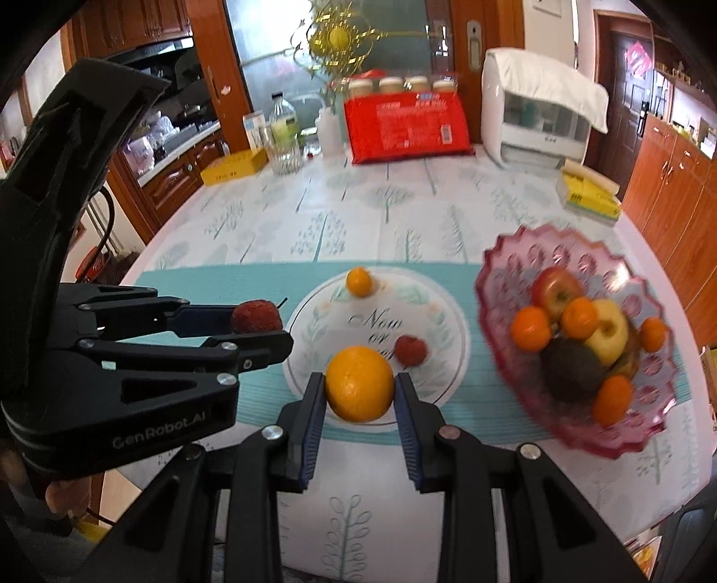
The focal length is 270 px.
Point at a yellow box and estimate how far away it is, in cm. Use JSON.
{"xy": [240, 164], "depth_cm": 60.8}
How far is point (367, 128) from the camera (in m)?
0.499
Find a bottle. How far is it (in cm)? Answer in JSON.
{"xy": [327, 122], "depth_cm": 55.8}
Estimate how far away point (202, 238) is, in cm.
47.0
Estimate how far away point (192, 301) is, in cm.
36.6
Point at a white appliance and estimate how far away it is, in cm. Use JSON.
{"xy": [541, 108], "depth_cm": 36.9}
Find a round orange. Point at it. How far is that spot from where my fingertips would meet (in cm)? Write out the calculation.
Where the fingertips would meet: pixel (361, 384), depth: about 12.9 cm
Round orange: pixel (359, 377), depth: about 10.8 cm
Ahead = object depth - fingertip depth = 10.8 - 12.9 = -2.1 cm
Right of the fingertips: about -0.1 cm
Down from the fingertips: about -0.9 cm
Total distance = sqrt(ahead^2 + right^2 + down^2) = sqrt((-2.1)^2 + (-0.1)^2 + (-0.9)^2) = 2.3 cm
